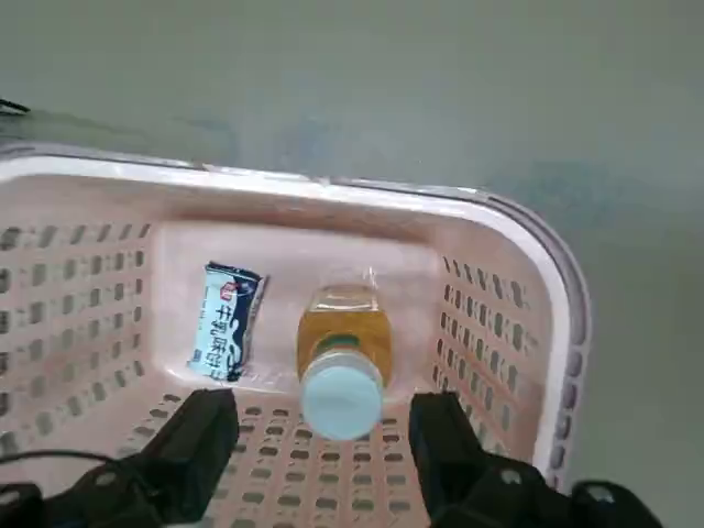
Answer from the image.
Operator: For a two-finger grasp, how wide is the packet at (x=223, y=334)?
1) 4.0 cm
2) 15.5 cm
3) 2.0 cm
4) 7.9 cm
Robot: 1)
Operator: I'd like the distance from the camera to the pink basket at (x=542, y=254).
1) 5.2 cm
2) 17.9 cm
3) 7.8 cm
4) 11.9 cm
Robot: 2)
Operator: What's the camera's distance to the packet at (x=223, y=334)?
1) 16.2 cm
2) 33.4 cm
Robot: 2)
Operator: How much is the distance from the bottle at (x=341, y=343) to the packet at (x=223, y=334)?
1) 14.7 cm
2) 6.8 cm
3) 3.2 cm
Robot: 1)
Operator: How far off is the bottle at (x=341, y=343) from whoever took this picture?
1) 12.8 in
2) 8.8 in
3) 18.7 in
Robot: 2)
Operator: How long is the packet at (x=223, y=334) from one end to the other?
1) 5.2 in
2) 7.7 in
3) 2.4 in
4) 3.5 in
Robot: 4)
